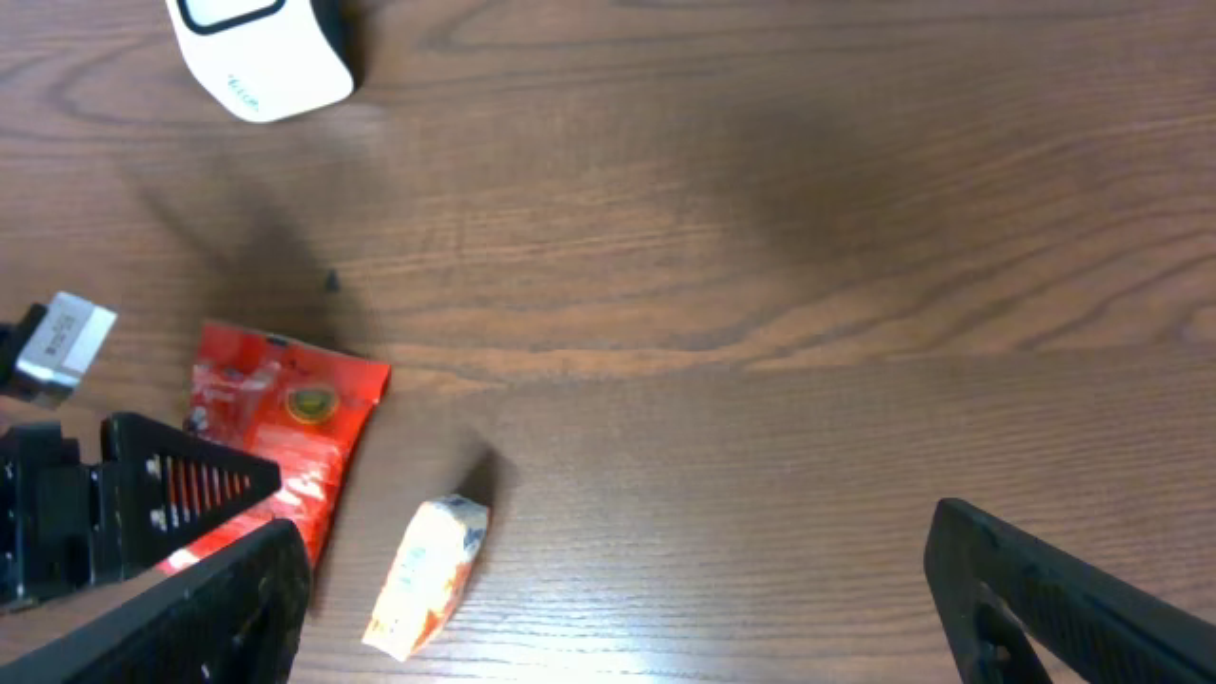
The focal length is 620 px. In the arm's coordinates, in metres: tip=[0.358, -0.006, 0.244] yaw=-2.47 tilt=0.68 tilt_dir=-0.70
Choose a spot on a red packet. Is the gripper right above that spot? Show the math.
Red packet: pixel (285, 396)
Going straight down, the gripper lands at: (676, 511)
Error right in the image ≈ -0.226 m
Error up in the image ≈ 0.063 m
Image right, in the arm's axes = (cos(yaw), sin(yaw)) = (cos(-2.47), sin(-2.47)) = (-0.783, -0.622)
Image up, in the arm's axes = (-sin(yaw), cos(yaw)) = (0.622, -0.783)
Move = error right × image right + error up × image up = -0.226 × (-0.783, -0.622) + 0.063 × (0.622, -0.783) = (0.216, 0.091) m
Goal = tip + move = (0.358, -0.006) + (0.216, 0.091) = (0.574, 0.085) m
Distance to move = √(0.216² + 0.091²) = 0.234 m
Lined up (within 0.02 m)? 0.234 ≥ 0.02, so no
